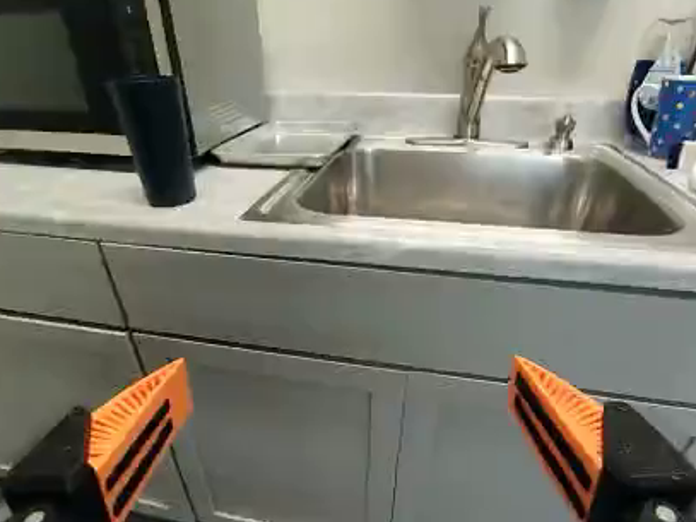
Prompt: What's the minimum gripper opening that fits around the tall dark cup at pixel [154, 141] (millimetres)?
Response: 75 mm

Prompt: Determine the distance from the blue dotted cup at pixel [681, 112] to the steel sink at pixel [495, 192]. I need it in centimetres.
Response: 34.3 cm

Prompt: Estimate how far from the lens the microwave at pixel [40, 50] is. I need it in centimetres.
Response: 65.7 cm

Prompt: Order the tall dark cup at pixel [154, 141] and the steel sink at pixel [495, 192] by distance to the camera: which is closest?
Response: the tall dark cup

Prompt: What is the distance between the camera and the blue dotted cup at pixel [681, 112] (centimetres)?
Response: 72.5 cm

